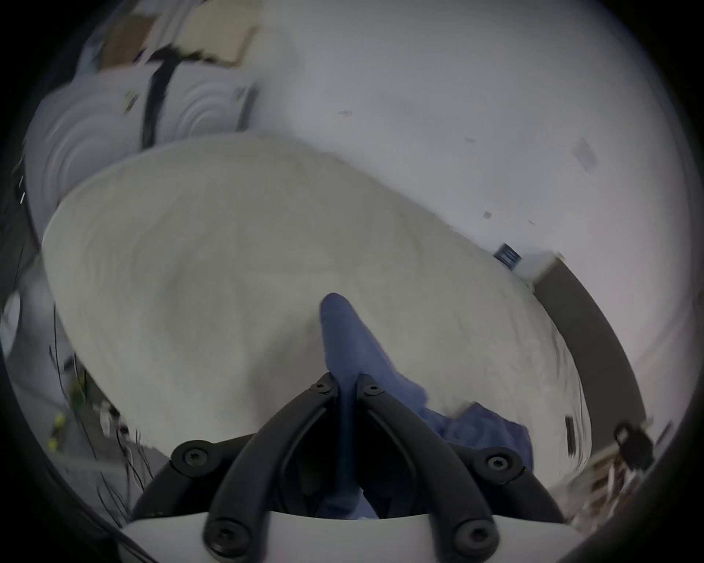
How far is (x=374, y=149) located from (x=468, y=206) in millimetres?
604

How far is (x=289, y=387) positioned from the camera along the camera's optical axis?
8.05 inches

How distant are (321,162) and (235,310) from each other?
794 mm

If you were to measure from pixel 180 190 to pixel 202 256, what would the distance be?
241 mm

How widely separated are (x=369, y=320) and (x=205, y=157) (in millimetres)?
691

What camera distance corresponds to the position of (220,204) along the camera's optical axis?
0.35 m

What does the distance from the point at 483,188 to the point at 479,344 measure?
952 millimetres

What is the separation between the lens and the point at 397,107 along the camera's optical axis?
80.2cm

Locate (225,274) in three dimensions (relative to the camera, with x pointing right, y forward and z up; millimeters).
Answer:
(-181, 263, 12)

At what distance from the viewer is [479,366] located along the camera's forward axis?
1.113 ft

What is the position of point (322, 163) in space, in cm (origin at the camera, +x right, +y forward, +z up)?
(-13.1, 80.1, 51.4)

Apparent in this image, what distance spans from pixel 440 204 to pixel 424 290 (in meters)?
0.84

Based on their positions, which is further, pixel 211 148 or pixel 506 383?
pixel 211 148

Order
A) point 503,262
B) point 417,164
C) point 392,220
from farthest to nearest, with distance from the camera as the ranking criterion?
1. point 503,262
2. point 417,164
3. point 392,220

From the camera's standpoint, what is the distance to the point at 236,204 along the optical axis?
37.5 cm

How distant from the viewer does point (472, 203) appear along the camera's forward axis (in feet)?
3.26

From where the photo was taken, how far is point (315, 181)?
2.010 ft

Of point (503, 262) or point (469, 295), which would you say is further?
point (503, 262)

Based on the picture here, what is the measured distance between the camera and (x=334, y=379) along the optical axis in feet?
0.33

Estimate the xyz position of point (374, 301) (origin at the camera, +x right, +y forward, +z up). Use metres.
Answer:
(0.037, 0.345, -0.032)

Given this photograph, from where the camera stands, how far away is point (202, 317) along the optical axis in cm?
21.0

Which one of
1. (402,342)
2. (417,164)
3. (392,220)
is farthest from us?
(417,164)

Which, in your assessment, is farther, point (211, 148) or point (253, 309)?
point (211, 148)
